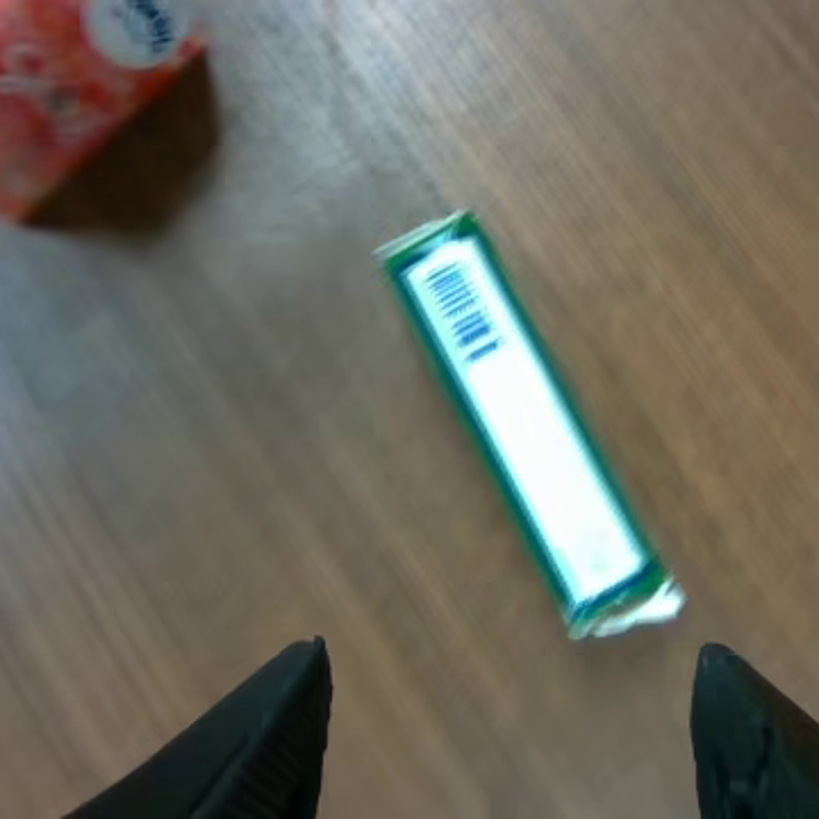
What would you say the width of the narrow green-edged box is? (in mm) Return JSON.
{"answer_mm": 21}
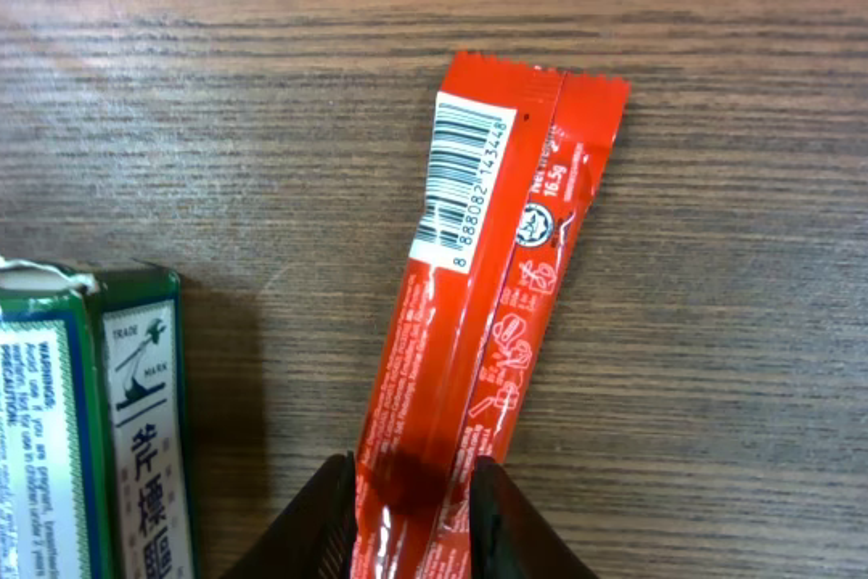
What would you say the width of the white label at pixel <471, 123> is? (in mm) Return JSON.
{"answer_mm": 13}
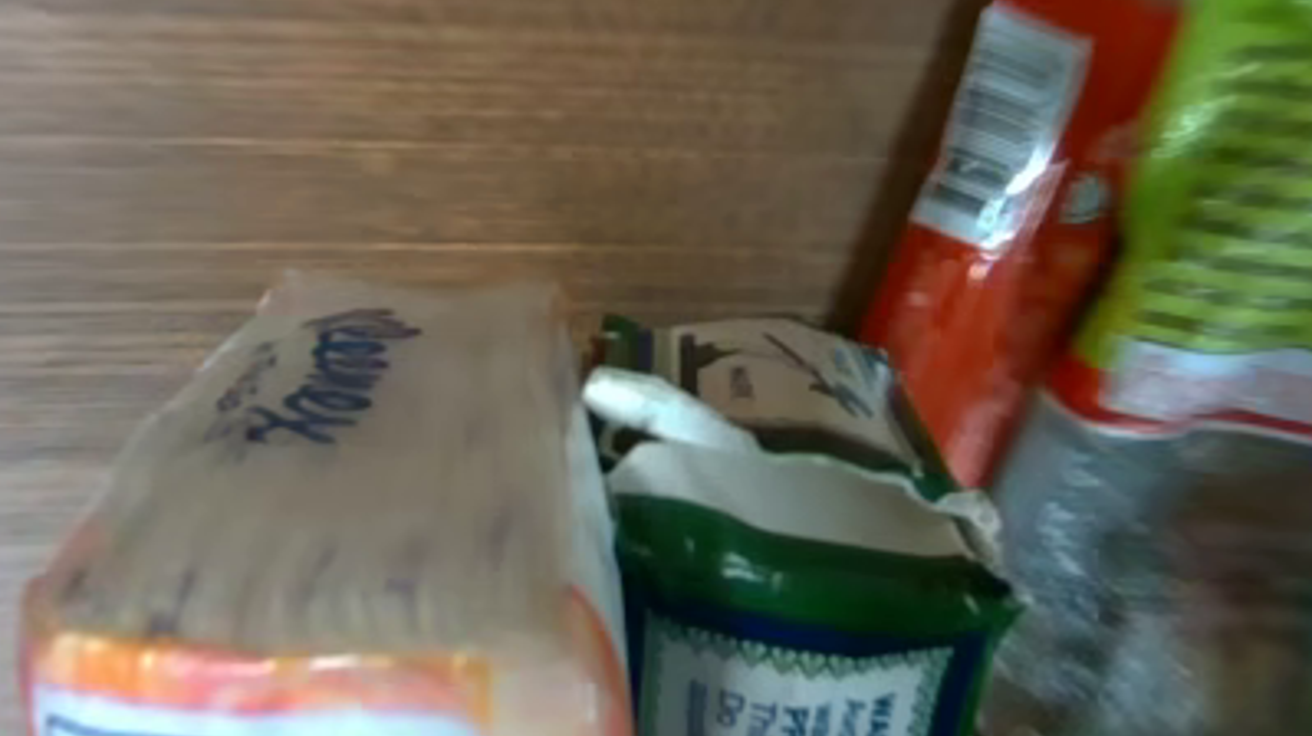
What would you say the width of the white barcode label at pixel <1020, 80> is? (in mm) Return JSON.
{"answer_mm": 15}
